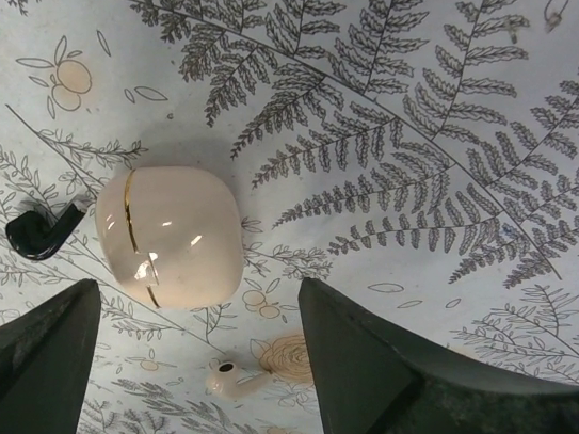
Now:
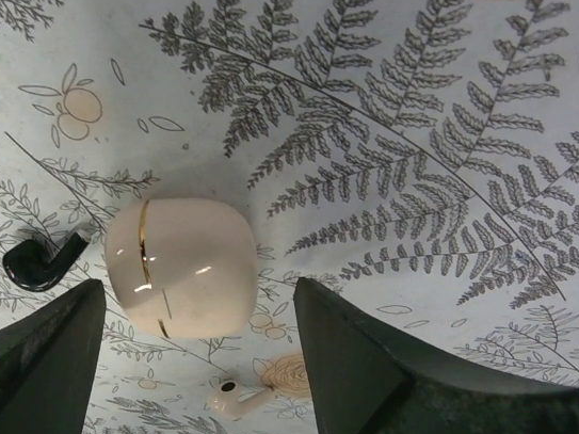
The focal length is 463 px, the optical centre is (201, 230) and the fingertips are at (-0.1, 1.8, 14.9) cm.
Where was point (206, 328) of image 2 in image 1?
[199, 304]
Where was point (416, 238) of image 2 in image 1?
[400, 210]
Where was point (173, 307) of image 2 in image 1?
[165, 282]
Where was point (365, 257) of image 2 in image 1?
[351, 231]
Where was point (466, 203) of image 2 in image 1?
[447, 172]
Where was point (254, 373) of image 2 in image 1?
[252, 355]
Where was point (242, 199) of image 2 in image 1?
[227, 170]
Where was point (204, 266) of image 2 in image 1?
[192, 239]
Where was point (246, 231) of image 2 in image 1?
[229, 199]
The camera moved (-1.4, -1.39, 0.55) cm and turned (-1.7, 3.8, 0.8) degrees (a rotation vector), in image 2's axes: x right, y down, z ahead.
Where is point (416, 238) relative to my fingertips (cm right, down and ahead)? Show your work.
Same point in image 1: (400, 210)
Lens distortion: small
Without the rotation = (400, 210) rotated by (1.7, -3.8, -0.8) degrees = (365, 194)
Parallax in x = 365 - 416 = -51 px
Pixels from centre = 365 - 201 = 164 px
Depth = (focal length · move right - pixels from centre · move ahead) / parallax = (463 · (-1.4) - 164 · 0.55) / (-51) = (-648.2 - 90.2) / (-51) = -738.4 / (-51) = 14.5 cm
Right of the camera = (x - centre x) · depth / focal length = (416 - 201) · 14.5 / 463 = 6.7 cm
Down from the camera = (y - centre y) · depth / focal length = (238 - 230) · 14.5 / 463 = 0.3 cm
Offset = (right, down, depth) - fingertips = (6.7, 0.3, 14.5) - (-0.1, 1.8, 14.9) = (6.8, -1.5, -0.4) cm
If I closed now, would that point be between the fingertips? no
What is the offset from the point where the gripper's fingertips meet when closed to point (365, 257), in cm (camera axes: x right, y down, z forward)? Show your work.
Same point in image 1: (351, 231)
Lens distortion: small
Without the rotation = (351, 231) rotated by (1.7, -3.8, -0.8) degrees = (318, 216)
Parallax in x = 318 - 365 = -47 px
Pixels from centre = 318 - 201 = 117 px
Depth = (focal length · move right - pixels from centre · move ahead) / parallax = (463 · (-1.4) - 117 · 0.55) / (-47) = (-648.2 - 64.35) / (-47) = -712.55 / (-47) = 15.2 cm
Right of the camera = (x - centre x) · depth / focal length = (365 - 201) · 15.2 / 463 = 5.4 cm
Down from the camera = (y - centre y) · depth / focal length = (257 - 230) · 15.2 / 463 = 0.9 cm
Offset = (right, down, depth) - fingertips = (5.4, 0.9, 15.2) - (-0.1, 1.8, 14.9) = (5.5, -0.9, 0.3) cm
If I closed now, would that point be between the fingertips? no
